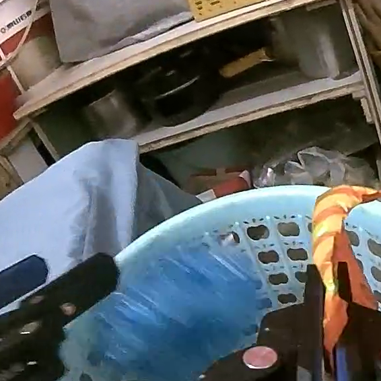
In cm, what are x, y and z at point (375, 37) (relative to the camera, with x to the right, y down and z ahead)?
(40.5, -35.4, 83.3)

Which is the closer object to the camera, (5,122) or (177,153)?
(5,122)

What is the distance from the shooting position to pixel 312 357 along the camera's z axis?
79 mm

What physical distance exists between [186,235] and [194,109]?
0.615 m

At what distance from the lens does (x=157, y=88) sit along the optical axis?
890 mm

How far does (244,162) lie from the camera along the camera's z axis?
1063 millimetres

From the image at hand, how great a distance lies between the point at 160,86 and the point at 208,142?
0.243m

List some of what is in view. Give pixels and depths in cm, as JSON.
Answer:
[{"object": "orange snack wrapper", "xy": [338, 279], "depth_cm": 10.3}]

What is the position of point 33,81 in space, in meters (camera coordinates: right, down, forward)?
(-0.462, -0.290, 1.096)

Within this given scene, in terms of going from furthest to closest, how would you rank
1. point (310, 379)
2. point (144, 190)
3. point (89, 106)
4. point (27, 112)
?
point (89, 106)
point (27, 112)
point (144, 190)
point (310, 379)

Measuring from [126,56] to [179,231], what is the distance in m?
0.556

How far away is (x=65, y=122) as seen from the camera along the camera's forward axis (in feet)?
3.280

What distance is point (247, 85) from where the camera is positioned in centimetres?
87.7

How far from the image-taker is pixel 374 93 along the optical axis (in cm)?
66.5

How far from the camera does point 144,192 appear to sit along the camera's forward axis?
52.5 centimetres

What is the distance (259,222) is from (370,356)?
0.718 feet

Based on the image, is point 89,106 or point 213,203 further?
point 89,106

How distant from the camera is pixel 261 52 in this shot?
764 mm
